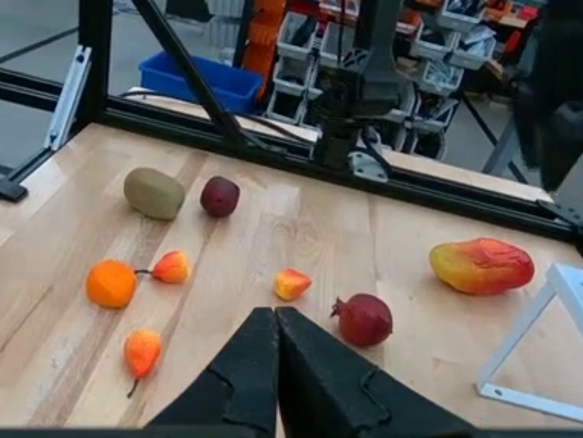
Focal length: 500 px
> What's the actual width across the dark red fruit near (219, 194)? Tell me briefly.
Around 0.04 metres, I'd say.
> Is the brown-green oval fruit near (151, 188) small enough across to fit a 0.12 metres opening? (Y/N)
Y
